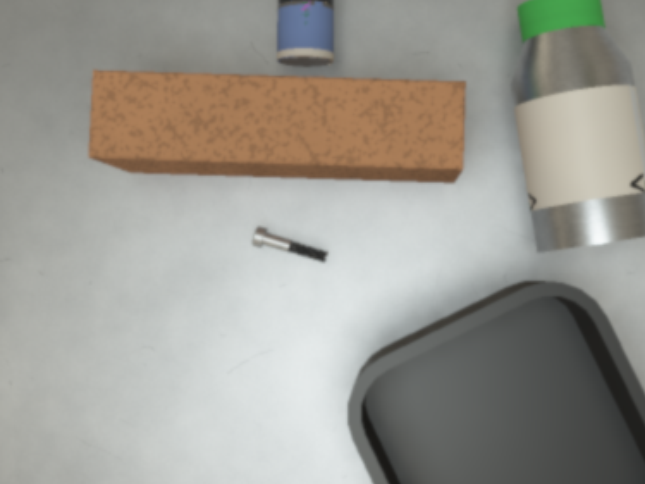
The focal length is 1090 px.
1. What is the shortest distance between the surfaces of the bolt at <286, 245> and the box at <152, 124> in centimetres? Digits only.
1.8
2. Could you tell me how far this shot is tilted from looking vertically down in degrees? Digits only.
4
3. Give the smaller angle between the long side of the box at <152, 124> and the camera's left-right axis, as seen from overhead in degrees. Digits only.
2
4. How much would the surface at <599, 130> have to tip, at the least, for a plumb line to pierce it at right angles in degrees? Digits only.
7
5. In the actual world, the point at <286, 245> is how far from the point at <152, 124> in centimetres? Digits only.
7.5
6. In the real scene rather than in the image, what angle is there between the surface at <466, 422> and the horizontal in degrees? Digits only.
0
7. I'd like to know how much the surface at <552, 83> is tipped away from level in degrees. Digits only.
27
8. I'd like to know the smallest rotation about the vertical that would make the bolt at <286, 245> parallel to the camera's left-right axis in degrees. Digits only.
17
